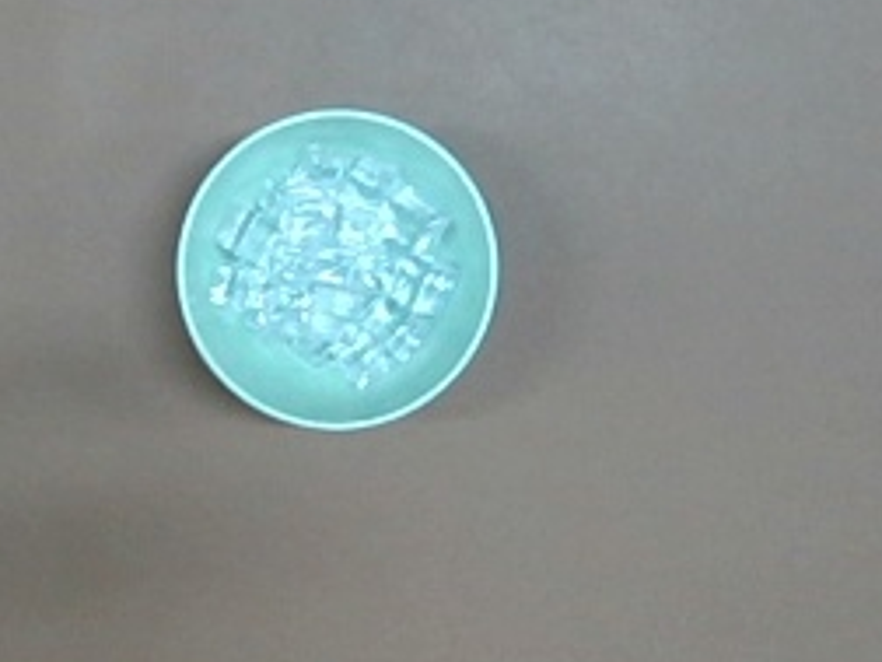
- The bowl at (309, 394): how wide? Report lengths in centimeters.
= 13.7
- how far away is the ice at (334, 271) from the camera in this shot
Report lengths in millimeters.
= 597
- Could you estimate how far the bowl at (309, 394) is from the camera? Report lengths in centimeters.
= 59.5
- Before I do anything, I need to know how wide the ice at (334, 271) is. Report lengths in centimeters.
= 9.8
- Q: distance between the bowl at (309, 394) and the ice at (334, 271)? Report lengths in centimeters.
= 5.5
